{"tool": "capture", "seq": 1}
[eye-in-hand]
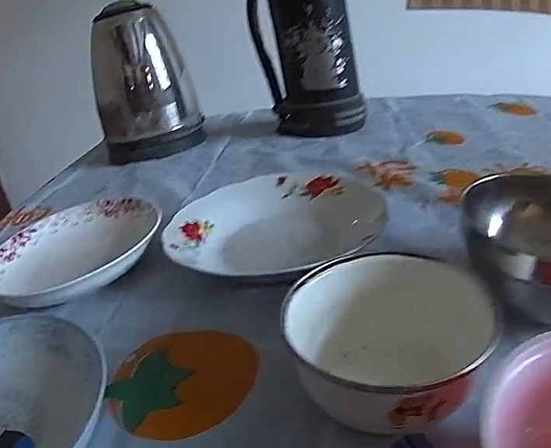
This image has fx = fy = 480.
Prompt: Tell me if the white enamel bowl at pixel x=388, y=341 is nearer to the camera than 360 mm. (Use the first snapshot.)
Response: Yes.

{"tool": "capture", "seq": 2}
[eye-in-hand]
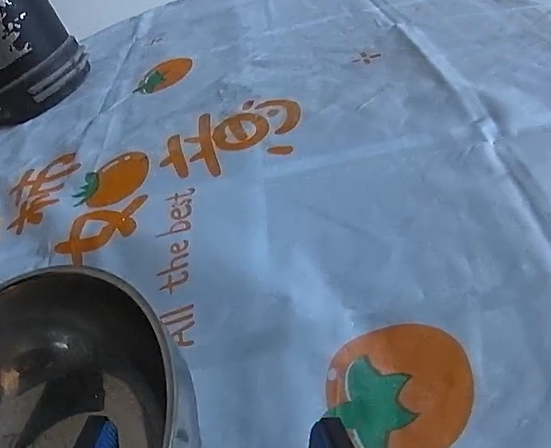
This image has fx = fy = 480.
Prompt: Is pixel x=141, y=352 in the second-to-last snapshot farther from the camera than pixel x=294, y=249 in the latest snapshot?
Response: Yes.

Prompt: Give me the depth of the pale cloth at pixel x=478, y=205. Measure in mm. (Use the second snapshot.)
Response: 205 mm.

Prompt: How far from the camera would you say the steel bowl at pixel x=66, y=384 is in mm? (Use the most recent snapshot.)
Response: 144 mm.

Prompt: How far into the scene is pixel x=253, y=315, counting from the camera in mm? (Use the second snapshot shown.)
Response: 193 mm.

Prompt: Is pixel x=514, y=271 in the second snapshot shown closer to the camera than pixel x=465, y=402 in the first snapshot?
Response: Yes.

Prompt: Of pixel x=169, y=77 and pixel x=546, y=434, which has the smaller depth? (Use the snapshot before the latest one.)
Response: Pixel x=546, y=434.

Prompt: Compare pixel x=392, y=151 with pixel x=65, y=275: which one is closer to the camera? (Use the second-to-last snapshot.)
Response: Pixel x=65, y=275.

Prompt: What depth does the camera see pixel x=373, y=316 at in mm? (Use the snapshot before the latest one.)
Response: 267 mm.

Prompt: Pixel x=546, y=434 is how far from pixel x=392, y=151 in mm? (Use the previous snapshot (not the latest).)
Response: 428 mm.

